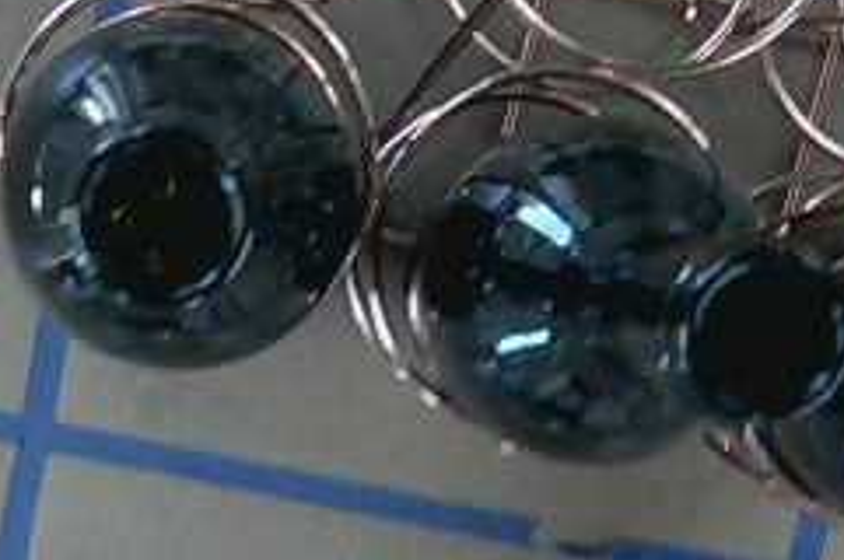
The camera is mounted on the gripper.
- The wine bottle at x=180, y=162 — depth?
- 8.7 inches
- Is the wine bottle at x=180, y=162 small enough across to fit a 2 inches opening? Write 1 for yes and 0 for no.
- 0
